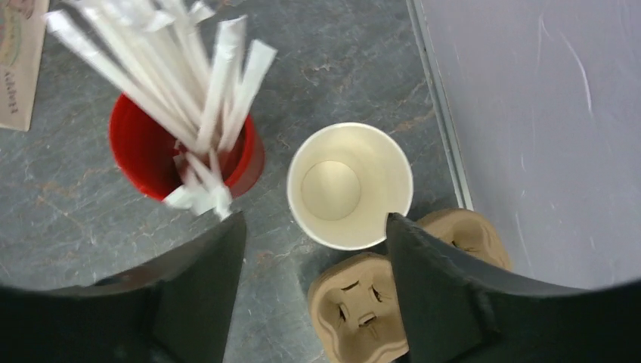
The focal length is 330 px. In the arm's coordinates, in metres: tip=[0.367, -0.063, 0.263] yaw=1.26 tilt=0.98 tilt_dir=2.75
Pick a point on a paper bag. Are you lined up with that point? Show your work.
Paper bag: pixel (17, 32)
Going straight down, the gripper lands at: (303, 216)
Gap right in the image ≈ -0.294 m
Gap up in the image ≈ 0.193 m
Image right, in the arm's axes = (cos(yaw), sin(yaw)) = (cos(1.26), sin(1.26)) = (0.306, 0.952)
Image up, in the arm's axes = (-sin(yaw), cos(yaw)) = (-0.952, 0.306)
Move = gap right * image right + gap up * image up = -0.294 * (0.306, 0.952) + 0.193 * (-0.952, 0.306) = (-0.274, -0.221) m
New position = tip + move = (0.367, -0.063) + (-0.274, -0.221) = (0.093, -0.284) m
Length of the move = sqrt((-0.274)^2 + (-0.221)^2) = 0.352 m
Lined up (within 0.02 m)? 0.352 >= 0.02, so no
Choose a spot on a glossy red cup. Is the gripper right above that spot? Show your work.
Glossy red cup: pixel (140, 141)
Going straight down, the gripper lands at: (303, 216)
Gap right in the image ≈ -0.132 m
Gap up in the image ≈ 0.062 m
Image right, in the arm's axes = (cos(yaw), sin(yaw)) = (cos(1.26), sin(1.26)) = (0.306, 0.952)
Image up, in the arm's axes = (-sin(yaw), cos(yaw)) = (-0.952, 0.306)
Move = gap right * image right + gap up * image up = -0.132 * (0.306, 0.952) + 0.062 * (-0.952, 0.306) = (-0.099, -0.107) m
New position = tip + move = (0.367, -0.063) + (-0.099, -0.107) = (0.268, -0.170) m
Length of the move = sqrt((-0.099)^2 + (-0.107)^2) = 0.146 m
Lined up (within 0.02 m)? 0.146 >= 0.02, so no
